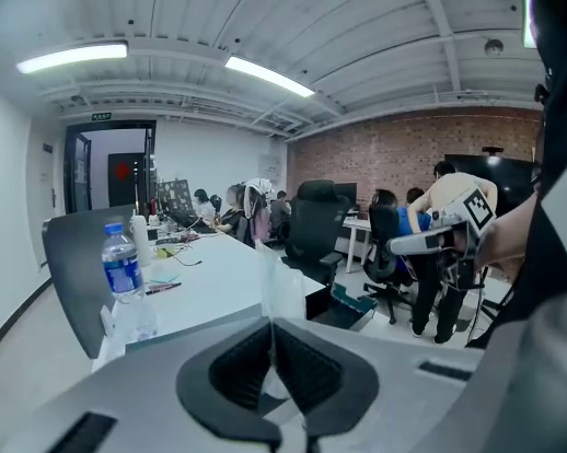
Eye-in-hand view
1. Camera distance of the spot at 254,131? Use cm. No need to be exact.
371 cm
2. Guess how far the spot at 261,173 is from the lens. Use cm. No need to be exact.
399 cm
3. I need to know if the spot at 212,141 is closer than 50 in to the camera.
No
